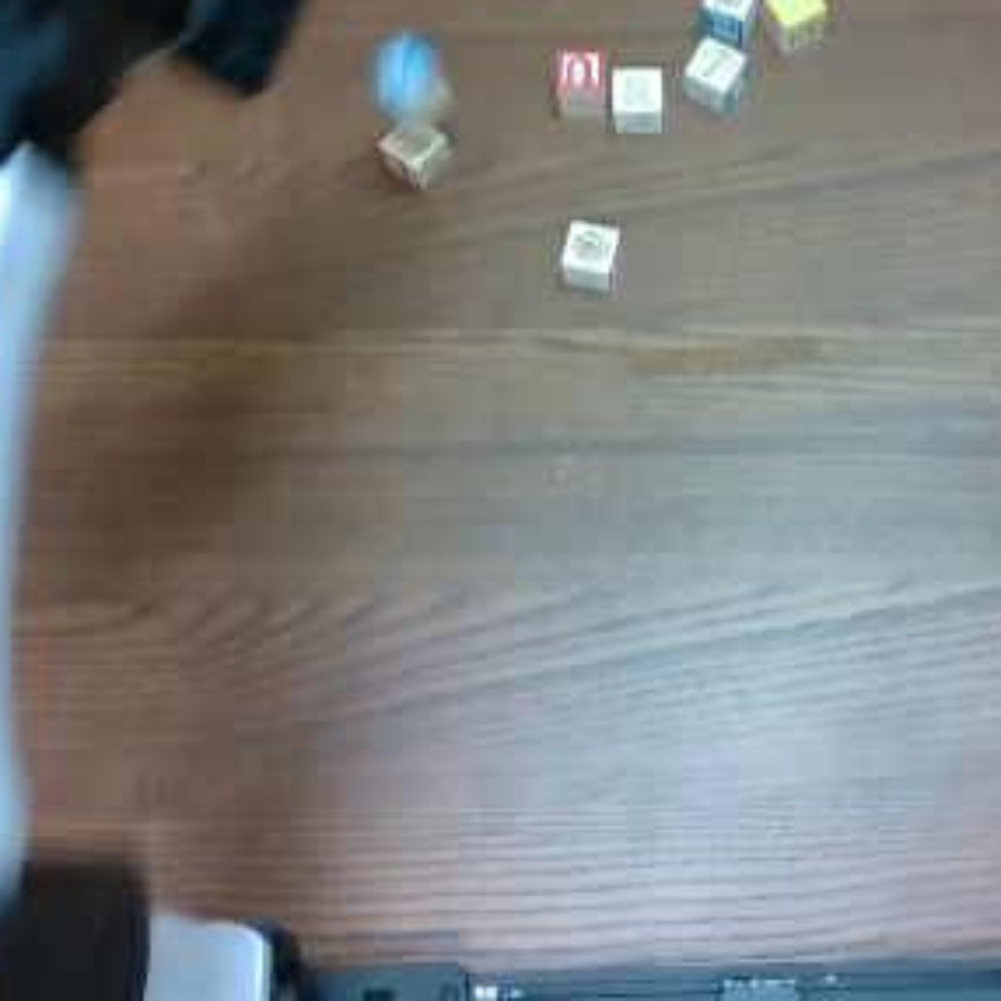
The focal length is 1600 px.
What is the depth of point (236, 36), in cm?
59.9
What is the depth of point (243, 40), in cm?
59.9
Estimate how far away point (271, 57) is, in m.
0.599
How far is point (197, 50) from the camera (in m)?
0.604
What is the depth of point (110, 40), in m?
0.475
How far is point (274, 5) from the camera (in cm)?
59.1
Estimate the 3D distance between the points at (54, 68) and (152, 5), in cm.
10.5
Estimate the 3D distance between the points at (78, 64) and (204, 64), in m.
0.158
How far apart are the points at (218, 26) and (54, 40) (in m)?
0.168
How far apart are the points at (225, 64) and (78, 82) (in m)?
0.157
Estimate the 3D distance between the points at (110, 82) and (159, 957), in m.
0.310
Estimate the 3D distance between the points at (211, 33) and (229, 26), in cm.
0.8
